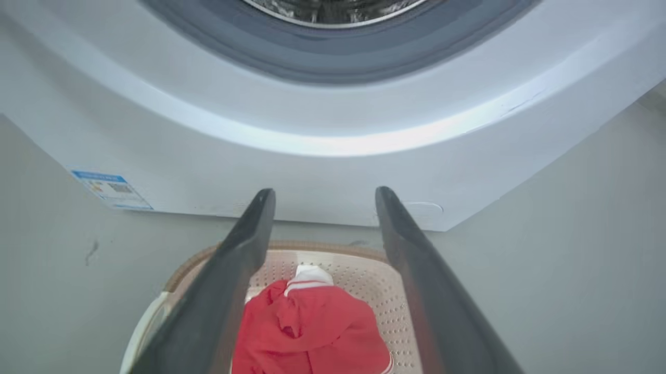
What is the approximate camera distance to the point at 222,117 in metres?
0.27

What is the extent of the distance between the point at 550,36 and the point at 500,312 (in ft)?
1.52

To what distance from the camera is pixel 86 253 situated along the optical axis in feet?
1.34

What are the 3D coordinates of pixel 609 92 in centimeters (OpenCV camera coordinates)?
(24.5, -7.7, 21.1)

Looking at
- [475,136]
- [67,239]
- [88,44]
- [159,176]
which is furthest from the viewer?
[67,239]

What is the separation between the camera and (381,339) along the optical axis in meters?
0.32

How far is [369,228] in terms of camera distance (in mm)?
492

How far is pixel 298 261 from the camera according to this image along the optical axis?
0.34 meters

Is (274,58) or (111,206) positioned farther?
(111,206)

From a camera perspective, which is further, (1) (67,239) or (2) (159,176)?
(1) (67,239)

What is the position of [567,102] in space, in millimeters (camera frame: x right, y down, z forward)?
(212, -70, 221)

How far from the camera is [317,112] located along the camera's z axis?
26.3 centimetres

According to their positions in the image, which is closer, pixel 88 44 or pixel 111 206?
pixel 88 44

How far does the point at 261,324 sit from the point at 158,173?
9.06 inches

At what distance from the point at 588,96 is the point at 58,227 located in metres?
0.75

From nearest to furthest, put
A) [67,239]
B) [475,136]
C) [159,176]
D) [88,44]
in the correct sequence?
1. [88,44]
2. [475,136]
3. [159,176]
4. [67,239]

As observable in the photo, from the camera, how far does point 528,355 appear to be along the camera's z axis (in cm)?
42.2

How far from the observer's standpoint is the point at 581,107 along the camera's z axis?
0.747ft

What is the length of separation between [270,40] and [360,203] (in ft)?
0.85

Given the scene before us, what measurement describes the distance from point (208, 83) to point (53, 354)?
0.45 m

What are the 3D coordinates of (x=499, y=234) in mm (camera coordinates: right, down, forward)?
(363, 118, 545)

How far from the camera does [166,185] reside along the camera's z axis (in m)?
0.36

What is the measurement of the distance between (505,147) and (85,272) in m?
0.63
